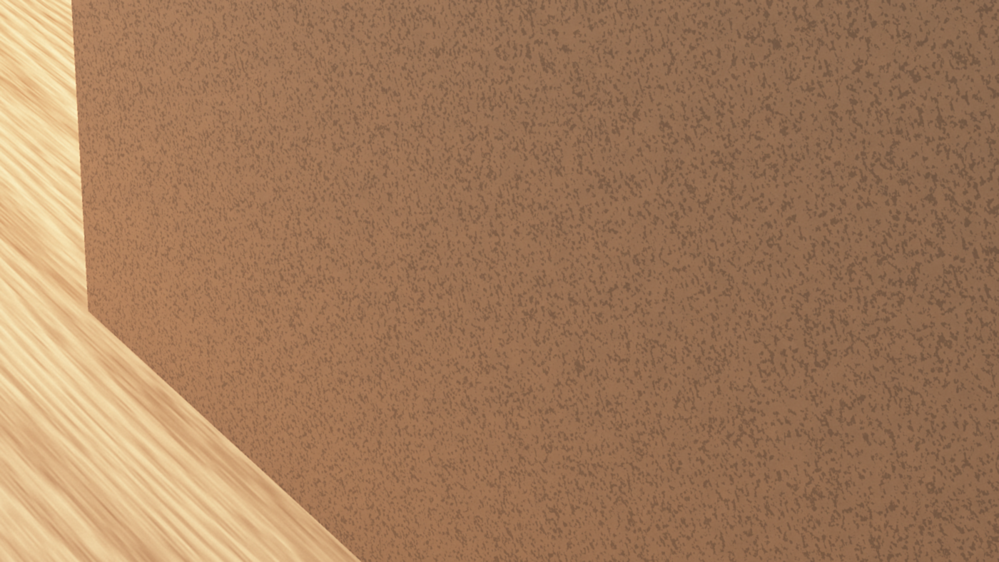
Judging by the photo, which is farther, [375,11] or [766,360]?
[375,11]

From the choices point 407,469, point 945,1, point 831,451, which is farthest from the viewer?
point 407,469

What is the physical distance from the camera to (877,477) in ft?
0.943

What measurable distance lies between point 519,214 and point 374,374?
64 millimetres

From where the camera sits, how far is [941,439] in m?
0.275

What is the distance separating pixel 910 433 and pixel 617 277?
0.200 ft

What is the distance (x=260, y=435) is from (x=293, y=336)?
32mm

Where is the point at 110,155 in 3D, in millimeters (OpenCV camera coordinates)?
(-84, -27, 470)

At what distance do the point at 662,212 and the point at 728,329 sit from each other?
20 mm

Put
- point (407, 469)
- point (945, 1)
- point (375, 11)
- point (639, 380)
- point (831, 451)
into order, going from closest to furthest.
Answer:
1. point (945, 1)
2. point (831, 451)
3. point (639, 380)
4. point (375, 11)
5. point (407, 469)

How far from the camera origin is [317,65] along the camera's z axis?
15.15 inches

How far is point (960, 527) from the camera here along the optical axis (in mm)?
276

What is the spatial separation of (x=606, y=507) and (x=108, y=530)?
0.125m

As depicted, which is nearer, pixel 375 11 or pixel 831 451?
pixel 831 451

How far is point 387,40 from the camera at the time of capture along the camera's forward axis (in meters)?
0.363

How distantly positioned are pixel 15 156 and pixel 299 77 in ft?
0.677

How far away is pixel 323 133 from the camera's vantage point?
38.9cm

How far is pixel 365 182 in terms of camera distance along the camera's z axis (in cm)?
38.1

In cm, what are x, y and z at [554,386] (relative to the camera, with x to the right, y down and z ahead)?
(0.9, 1.7, 34.7)

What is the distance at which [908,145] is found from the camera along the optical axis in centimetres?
26.7

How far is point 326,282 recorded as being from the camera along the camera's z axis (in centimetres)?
40.2

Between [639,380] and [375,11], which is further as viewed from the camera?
[375,11]

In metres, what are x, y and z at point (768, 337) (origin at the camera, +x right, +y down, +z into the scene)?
(0.037, 0.008, 0.299)
